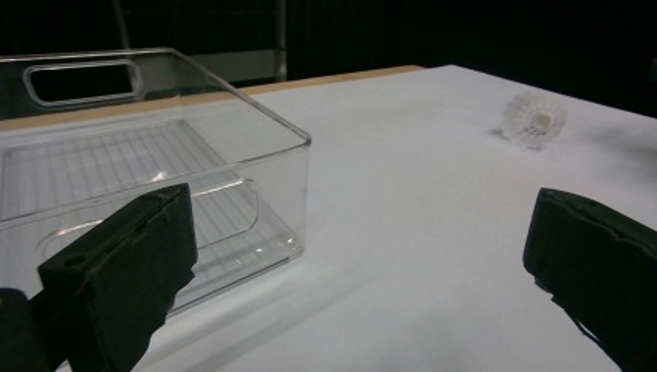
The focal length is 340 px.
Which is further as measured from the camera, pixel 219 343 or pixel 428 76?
pixel 428 76

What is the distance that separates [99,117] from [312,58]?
1307 millimetres

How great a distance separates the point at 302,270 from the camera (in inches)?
8.04

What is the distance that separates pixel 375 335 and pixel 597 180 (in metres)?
0.295

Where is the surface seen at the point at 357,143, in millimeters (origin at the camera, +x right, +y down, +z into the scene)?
(30, -46, 358)

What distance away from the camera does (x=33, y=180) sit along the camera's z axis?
263 mm

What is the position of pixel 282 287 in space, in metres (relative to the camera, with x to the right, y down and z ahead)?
(-0.026, 0.058, 0.193)

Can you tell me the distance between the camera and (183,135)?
34.5 centimetres

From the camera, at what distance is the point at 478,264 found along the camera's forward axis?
0.218 m

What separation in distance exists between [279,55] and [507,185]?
1.355 metres

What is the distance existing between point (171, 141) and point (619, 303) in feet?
1.144

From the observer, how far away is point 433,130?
0.402 metres

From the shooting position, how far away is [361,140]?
36.6cm

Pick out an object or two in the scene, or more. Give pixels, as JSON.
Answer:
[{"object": "bin", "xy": [141, 177]}]

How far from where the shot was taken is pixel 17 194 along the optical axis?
0.248 metres

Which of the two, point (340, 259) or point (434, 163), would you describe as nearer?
point (340, 259)

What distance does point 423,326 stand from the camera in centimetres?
17.6

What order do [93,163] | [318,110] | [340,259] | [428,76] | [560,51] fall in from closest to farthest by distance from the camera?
1. [340,259]
2. [93,163]
3. [318,110]
4. [428,76]
5. [560,51]
